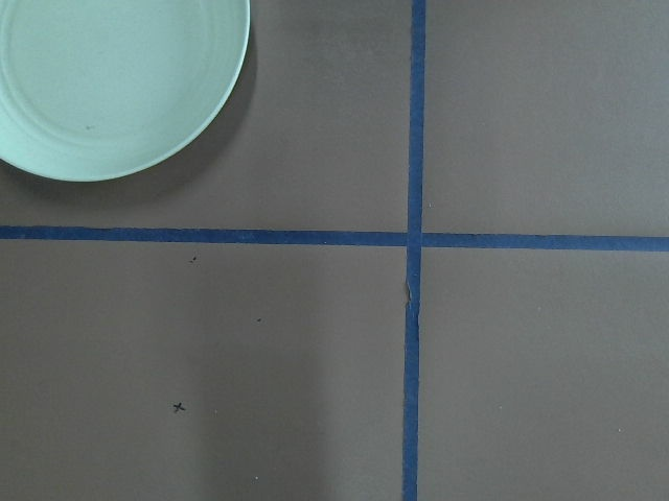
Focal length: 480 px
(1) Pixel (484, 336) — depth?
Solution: 34.1 centimetres.
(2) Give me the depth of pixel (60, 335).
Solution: 35.5 centimetres.
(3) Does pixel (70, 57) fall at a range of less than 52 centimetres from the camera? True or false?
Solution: True.
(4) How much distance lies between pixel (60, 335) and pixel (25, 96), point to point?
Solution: 17.8 centimetres.
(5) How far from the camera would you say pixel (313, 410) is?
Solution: 34.5 centimetres.
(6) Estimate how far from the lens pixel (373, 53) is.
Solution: 35.1 centimetres.
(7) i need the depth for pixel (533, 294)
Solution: 34.1 centimetres.
